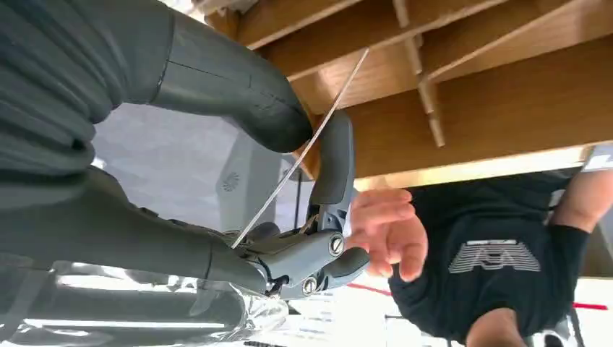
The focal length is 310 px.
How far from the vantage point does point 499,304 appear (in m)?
0.752

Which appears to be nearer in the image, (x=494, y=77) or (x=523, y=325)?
(x=494, y=77)

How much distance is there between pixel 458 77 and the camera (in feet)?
0.685

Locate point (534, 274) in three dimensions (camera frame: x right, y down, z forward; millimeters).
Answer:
(578, 251, 787)

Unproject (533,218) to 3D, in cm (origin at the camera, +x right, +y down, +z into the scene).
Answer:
(57.8, 11.0, 79.1)

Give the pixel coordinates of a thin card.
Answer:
(318, 130)

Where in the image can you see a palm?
[387, 231]

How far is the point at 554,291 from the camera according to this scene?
796mm

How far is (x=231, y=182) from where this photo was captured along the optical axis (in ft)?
4.409

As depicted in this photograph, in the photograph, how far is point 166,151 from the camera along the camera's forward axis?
91.97 inches

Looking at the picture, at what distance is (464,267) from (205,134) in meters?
1.747

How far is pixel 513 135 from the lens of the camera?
179mm

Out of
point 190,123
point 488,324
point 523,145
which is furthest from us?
point 190,123

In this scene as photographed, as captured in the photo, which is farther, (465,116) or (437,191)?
(437,191)

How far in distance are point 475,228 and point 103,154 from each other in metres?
2.635

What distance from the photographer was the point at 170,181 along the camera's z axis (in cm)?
293.9

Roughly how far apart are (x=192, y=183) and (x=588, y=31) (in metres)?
3.063

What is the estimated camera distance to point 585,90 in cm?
16.9

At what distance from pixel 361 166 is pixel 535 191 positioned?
2.526ft
